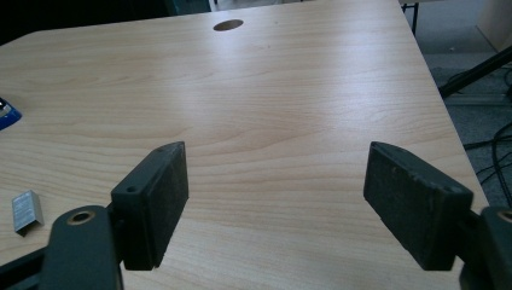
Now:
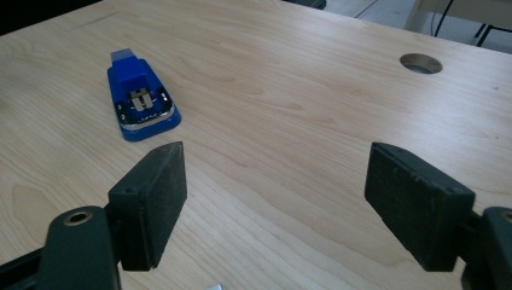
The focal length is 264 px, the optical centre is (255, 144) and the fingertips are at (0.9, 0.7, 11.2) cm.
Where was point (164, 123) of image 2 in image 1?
[2, 120]
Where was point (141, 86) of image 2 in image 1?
out of view
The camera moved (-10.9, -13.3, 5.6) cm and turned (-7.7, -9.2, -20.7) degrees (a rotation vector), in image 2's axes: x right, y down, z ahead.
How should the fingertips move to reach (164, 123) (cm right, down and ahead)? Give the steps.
Match in image 1: (2, 120)
Lens distortion: small
With the camera's turn undone = (2, 120) rotated by (7.7, 9.2, 20.7) degrees = (92, 15)
Parallax in y = 15 - 123 = -108 px
Pixels from centre = 15 - 144 = -129 px
Depth = (focal length * move down - pixels from centre * move ahead) / parallax = (264 * (-13.3) - (-129) * 5.6) / (-108) = (-3511.2 - (-722.4)) / (-108) = -2788.8 / (-108) = 25.8 cm
Right of the camera = (x - centre x) * depth / focal length = (164 - 255) * 25.8 / 264 = -8.9 cm
Down from the camera = (y - centre y) * depth / focal length = (123 - 144) * 25.8 / 264 = -2.1 cm
Offset = (right, down, depth) - fingertips = (-8.9, -2.1, 25.8) - (0.9, 0.7, 11.2) = (-9.8, -2.8, 14.6) cm
Is that point where the fingertips would close? no
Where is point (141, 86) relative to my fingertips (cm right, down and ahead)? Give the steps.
Match in image 1: out of view, so can't triangulate
Depth ≈ 24.0 cm
Right of the camera = (x - centre x) * depth / focal length = (141 - 255) * 24.0 / 264 = -10.4 cm
Down from the camera = (y - centre y) * depth / focal length = (86 - 144) * 24.0 / 264 = -5.3 cm
Offset = (right, down, depth) - fingertips = (-10.4, -5.3, 24.0) - (0.9, 0.7, 11.2) = (-11.3, -6.0, 12.8) cm
Is that point where the fingertips would close? no
